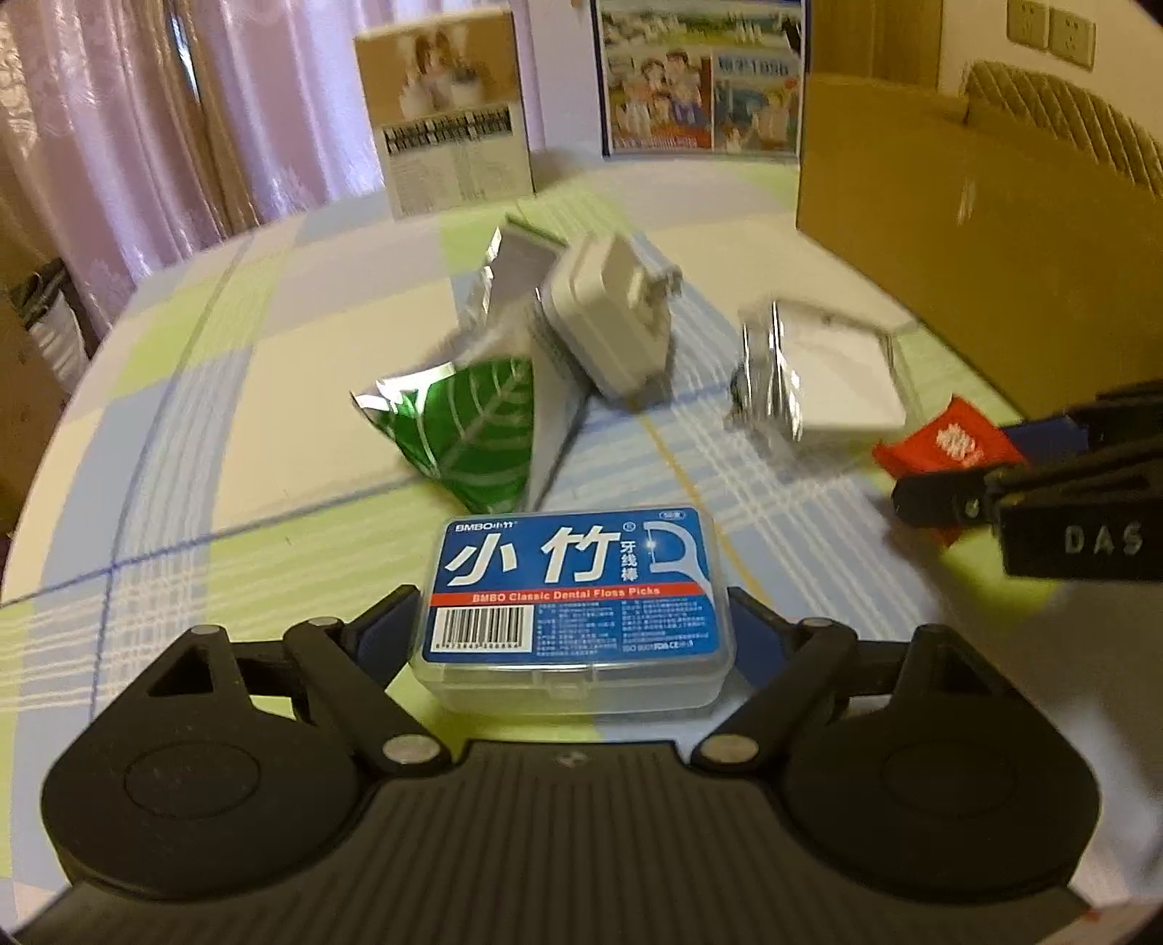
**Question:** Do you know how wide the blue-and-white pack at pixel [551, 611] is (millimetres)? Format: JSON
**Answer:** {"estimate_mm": 55}

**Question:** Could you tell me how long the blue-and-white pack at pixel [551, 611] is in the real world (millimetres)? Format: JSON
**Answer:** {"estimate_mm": 77}

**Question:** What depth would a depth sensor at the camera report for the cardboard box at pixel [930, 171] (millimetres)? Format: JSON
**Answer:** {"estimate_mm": 221}

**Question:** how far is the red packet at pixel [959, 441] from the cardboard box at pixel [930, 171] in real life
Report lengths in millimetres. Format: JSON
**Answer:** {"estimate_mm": 178}

